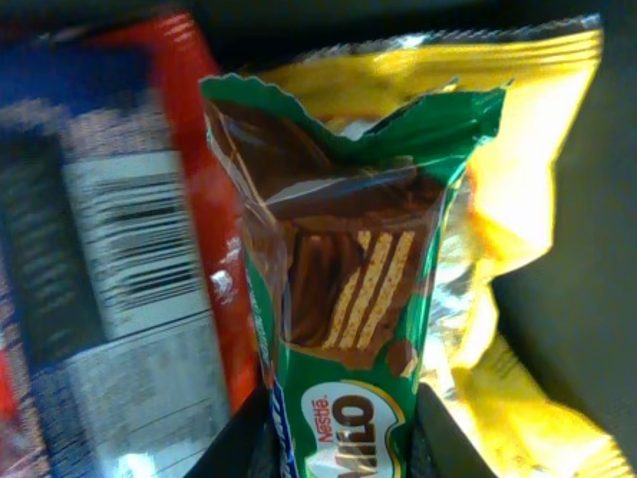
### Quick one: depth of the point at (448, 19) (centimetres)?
Maybe 14.7 cm.

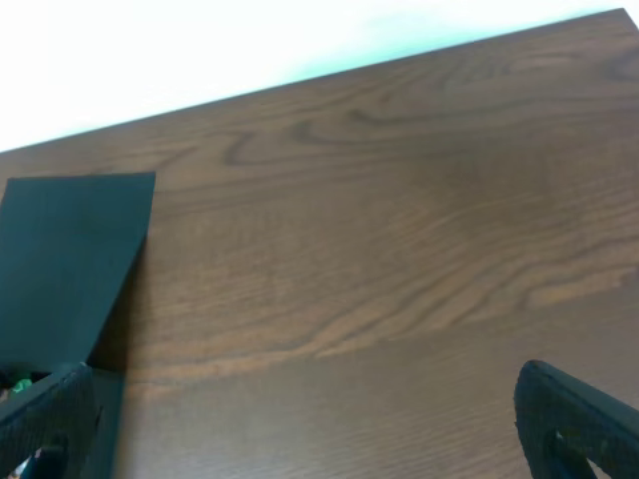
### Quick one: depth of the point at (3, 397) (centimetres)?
Maybe 38.6 cm.

